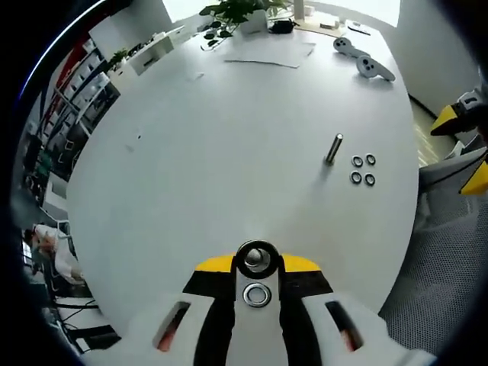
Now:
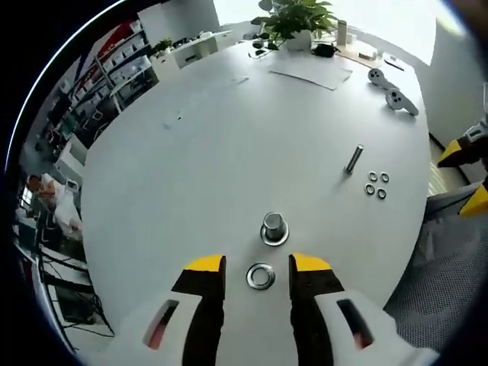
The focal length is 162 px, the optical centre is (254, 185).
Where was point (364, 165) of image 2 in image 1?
[346, 152]
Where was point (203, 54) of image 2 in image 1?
[160, 55]
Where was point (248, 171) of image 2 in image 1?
[220, 184]
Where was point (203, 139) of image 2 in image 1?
[168, 156]
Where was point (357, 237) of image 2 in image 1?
[349, 232]
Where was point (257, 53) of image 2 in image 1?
[210, 44]
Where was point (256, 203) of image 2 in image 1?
[236, 218]
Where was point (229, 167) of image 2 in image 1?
[200, 182]
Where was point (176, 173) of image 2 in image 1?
[150, 199]
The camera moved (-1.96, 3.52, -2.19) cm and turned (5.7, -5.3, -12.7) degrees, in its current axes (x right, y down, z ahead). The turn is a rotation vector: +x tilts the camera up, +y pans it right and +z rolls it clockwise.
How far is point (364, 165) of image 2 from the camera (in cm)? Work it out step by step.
In image 1: (346, 152)
Lens distortion: too large to triangulate
Depth by eye ≈ 23.4 cm
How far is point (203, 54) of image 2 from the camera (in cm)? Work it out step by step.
In image 1: (160, 55)
Lens distortion: too large to triangulate
Depth by eye ≈ 247.9 cm
